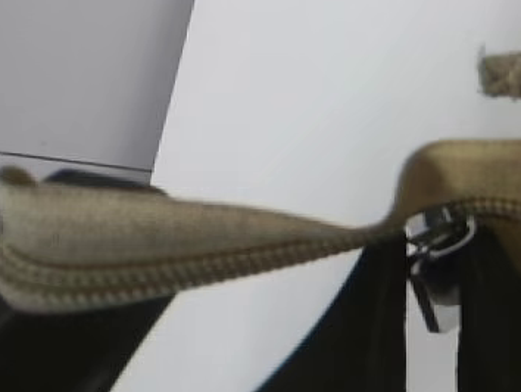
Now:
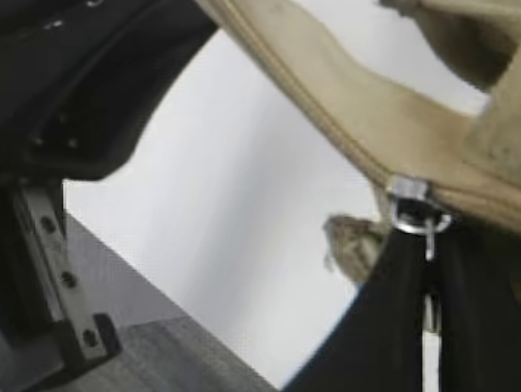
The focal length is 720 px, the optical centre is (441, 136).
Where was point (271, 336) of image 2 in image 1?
out of view
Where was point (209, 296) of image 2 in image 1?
out of view
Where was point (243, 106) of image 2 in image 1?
[302, 313]
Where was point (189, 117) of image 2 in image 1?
[243, 329]
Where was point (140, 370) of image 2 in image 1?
out of view
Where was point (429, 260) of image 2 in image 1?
on the gripper
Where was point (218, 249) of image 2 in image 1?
out of view
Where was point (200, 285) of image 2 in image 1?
out of view
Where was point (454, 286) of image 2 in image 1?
on the gripper
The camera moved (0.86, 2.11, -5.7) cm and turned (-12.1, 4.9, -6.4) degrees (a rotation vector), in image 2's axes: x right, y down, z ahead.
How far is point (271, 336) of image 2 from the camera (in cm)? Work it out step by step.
In image 1: out of view, so can't triangulate
Estimated depth: about 46.0 cm
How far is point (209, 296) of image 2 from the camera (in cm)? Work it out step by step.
In image 1: out of view, so can't triangulate
Estimated depth: about 49.2 cm
